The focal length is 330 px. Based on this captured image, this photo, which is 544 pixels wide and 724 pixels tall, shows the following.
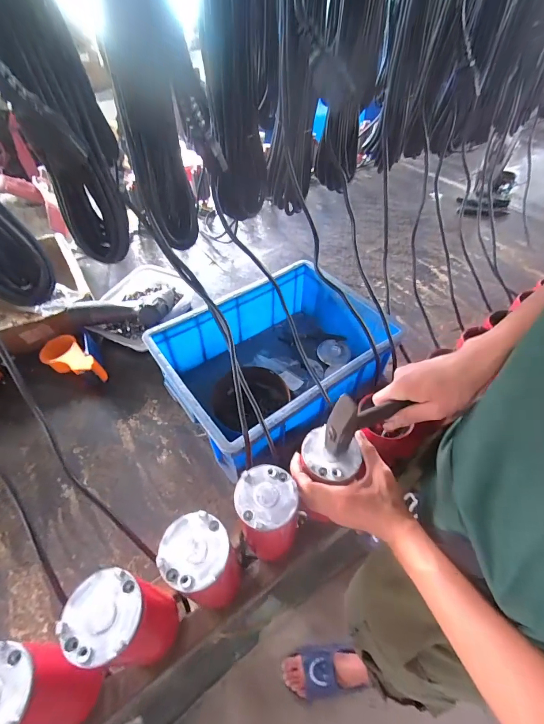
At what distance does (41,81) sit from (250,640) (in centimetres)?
139.7

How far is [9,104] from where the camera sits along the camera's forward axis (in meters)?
0.210

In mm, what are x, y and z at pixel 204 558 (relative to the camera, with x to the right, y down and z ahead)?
(-73, 211, 355)

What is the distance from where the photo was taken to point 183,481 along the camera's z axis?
586 millimetres

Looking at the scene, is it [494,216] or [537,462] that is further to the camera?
[494,216]

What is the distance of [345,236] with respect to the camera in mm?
1134

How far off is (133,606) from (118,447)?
348mm

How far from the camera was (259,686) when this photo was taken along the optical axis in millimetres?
987

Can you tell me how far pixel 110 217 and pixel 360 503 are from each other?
44.4 cm

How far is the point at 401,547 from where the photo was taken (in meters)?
0.374

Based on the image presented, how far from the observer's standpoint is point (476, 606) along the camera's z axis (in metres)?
0.313

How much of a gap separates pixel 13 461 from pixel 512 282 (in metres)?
1.348

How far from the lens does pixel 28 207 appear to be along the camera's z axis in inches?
33.79

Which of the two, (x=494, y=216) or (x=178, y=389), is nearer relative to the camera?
(x=178, y=389)

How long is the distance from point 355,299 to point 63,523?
65.6cm

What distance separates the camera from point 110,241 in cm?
40.5

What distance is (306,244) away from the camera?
110.7 cm

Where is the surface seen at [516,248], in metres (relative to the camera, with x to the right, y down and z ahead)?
(0.784, -0.364, 1.062)

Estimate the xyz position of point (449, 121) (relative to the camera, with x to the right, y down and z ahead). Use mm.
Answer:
(348, -472, 651)

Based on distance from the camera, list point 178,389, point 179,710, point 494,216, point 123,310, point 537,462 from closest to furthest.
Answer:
point 537,462 → point 178,389 → point 123,310 → point 179,710 → point 494,216

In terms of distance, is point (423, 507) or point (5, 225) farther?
point (423, 507)

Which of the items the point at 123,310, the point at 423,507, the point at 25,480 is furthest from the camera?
the point at 123,310

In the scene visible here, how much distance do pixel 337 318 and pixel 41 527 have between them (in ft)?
2.235
